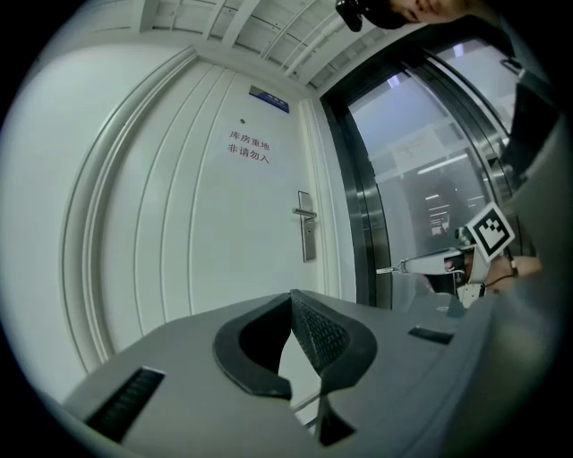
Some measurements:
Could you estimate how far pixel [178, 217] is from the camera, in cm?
33.7 cm
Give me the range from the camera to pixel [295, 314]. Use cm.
9.3 cm
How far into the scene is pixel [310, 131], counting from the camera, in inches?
30.8 in
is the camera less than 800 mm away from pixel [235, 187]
Yes
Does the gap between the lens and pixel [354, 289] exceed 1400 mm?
No
